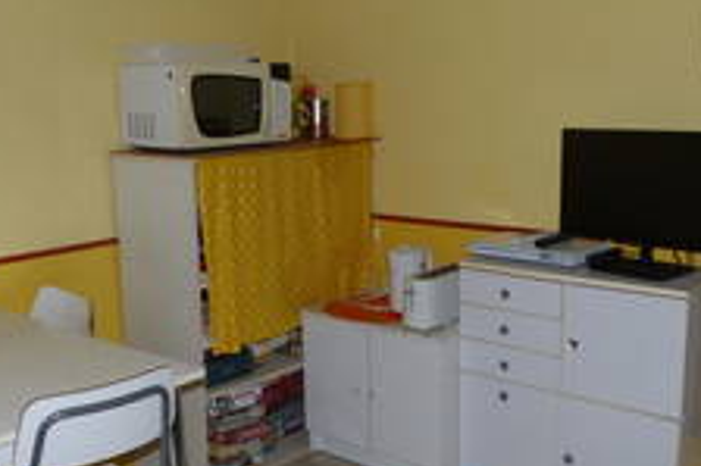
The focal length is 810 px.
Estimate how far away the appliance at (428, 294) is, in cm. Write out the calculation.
Endpoints: (433, 270), (433, 330)
Real size: about 22.1 cm
Apparent size = 330 - 270 = 60 px
Distance from the camera = focal length * real size / apparent size = 810 * 22.1 / 60 = 298.4 cm
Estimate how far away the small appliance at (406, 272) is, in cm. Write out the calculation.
Endpoints: (399, 246), (402, 312)
Real size: about 24.6 cm
Apparent size = sqrt((402 - 399)^2 + (312 - 246)^2) = 66 px
Distance from the camera = focal length * real size / apparent size = 810 * 24.6 / 66 = 301.9 cm
